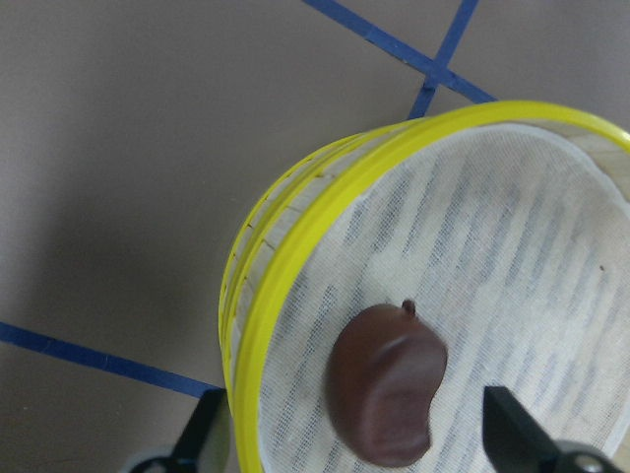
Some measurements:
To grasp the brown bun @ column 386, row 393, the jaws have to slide right.
